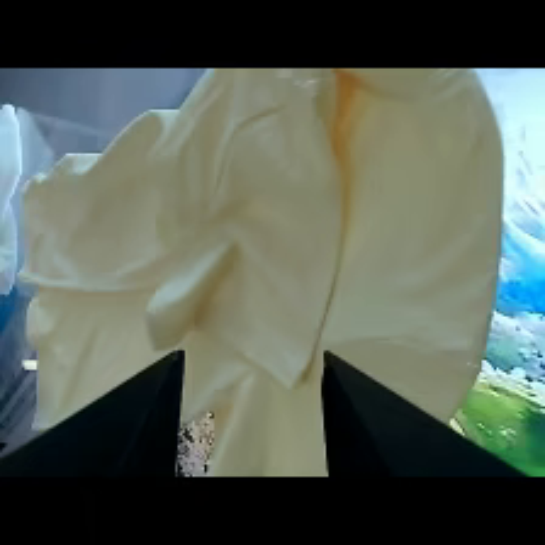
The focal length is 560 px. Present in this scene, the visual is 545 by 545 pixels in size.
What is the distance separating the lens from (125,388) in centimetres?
13.7

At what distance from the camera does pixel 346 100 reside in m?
0.414

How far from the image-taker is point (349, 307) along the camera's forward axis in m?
0.393

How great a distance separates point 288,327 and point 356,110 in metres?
0.167

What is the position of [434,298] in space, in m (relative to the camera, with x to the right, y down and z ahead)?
(0.123, -0.003, 0.346)

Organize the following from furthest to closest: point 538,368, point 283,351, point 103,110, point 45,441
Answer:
point 103,110
point 283,351
point 538,368
point 45,441

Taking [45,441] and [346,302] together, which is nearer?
[45,441]

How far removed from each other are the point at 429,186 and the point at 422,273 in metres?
0.056

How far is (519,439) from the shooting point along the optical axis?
0.307 m

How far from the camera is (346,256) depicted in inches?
15.90

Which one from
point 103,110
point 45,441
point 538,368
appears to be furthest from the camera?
point 103,110

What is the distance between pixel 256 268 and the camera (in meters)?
0.456

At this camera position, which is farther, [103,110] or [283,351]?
[103,110]

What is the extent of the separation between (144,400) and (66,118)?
744mm

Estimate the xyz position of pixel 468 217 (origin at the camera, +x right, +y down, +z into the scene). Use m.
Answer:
(0.138, -0.051, 0.333)

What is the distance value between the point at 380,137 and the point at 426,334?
0.143 metres

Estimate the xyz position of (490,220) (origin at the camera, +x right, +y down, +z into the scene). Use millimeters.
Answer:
(147, -48, 325)

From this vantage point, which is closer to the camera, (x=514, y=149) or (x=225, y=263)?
(x=514, y=149)

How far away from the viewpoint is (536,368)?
305 millimetres

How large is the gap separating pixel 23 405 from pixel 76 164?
0.358 metres

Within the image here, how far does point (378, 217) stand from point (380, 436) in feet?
0.958

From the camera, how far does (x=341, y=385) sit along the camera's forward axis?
5.51 inches

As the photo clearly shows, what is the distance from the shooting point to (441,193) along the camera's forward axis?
1.138 ft
